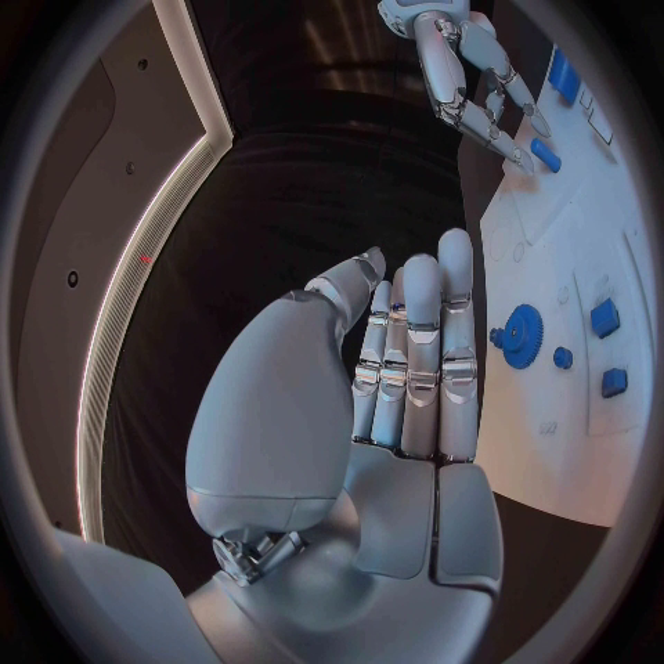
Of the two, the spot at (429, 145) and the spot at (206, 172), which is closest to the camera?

spot at (429, 145)

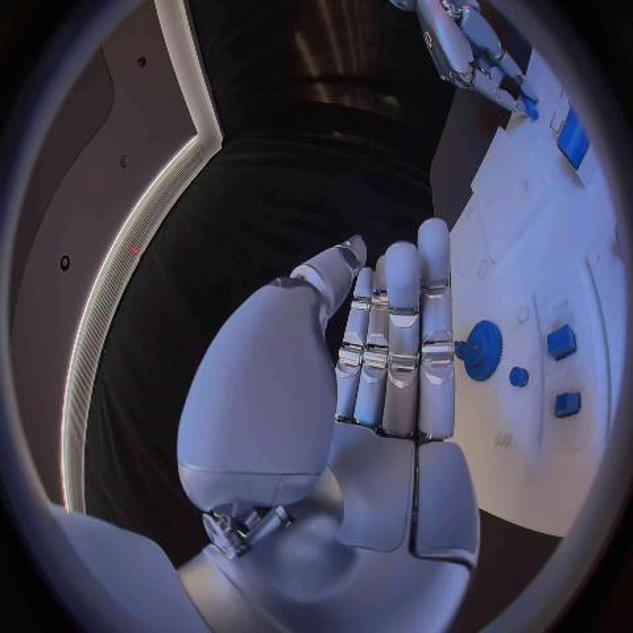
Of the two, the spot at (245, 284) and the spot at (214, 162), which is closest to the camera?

spot at (245, 284)

